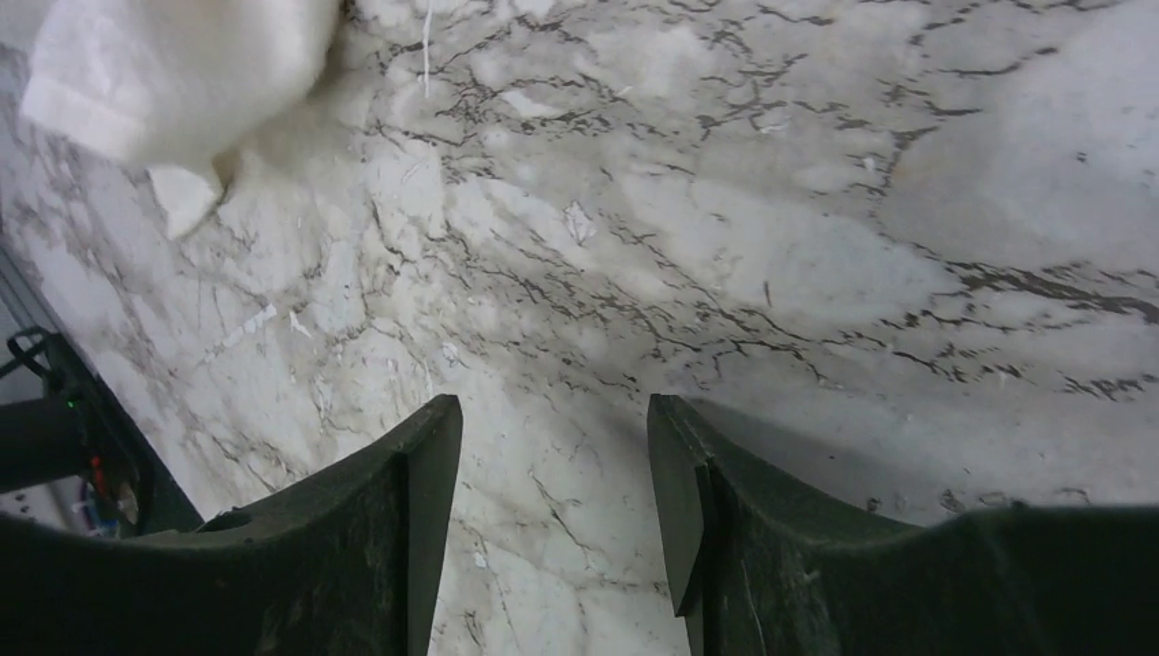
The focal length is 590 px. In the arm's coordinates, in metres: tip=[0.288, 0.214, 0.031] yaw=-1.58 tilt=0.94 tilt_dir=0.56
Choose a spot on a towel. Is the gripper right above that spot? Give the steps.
Towel: pixel (163, 74)
Where the gripper would land: (601, 390)
Error right in the picture ≈ -0.117 m
Error up in the picture ≈ 0.092 m
Picture right, in the arm's axes = (cos(yaw), sin(yaw)) = (cos(-1.58), sin(-1.58)) = (-0.009, -1.000)
Picture up, in the arm's axes = (-sin(yaw), cos(yaw)) = (1.000, -0.009)
Move = error right × picture right + error up × picture up = -0.117 × (-0.009, -1.000) + 0.092 × (1.000, -0.009) = (0.093, 0.116) m
Goal = tip + move = (0.288, 0.214) + (0.093, 0.116) = (0.381, 0.330) m
Length of the move = √(0.093² + 0.116²) = 0.149 m
Lined up (within 0.02 m)? 0.149 ≥ 0.02, so no
